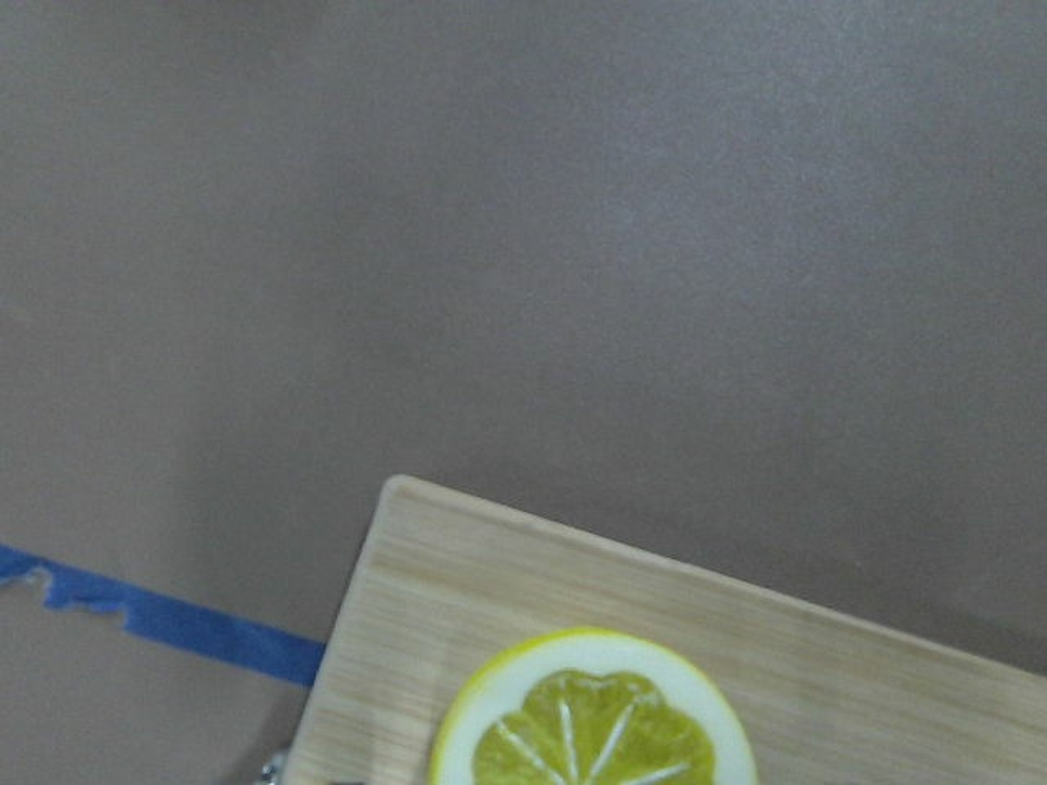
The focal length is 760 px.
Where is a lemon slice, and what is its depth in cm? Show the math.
Location: (576, 707)
Endpoints: (450, 706), (730, 706)
Span in pixels = 730 − 450 = 280 px
True span ≈ 5.4 cm
Depth = focal length × true span ÷ span in pixels = 760 × 5.4 ÷ 280 = 14.7 cm
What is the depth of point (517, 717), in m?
0.141
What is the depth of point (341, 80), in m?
0.198
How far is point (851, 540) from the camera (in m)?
0.180
